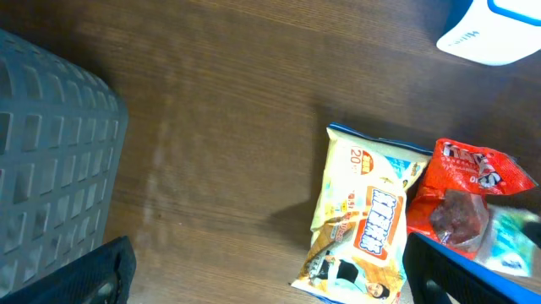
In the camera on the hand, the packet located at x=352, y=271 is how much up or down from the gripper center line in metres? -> 0.188 m down
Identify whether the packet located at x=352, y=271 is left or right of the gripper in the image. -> Right
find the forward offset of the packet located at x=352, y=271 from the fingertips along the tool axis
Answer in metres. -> 0.151 m
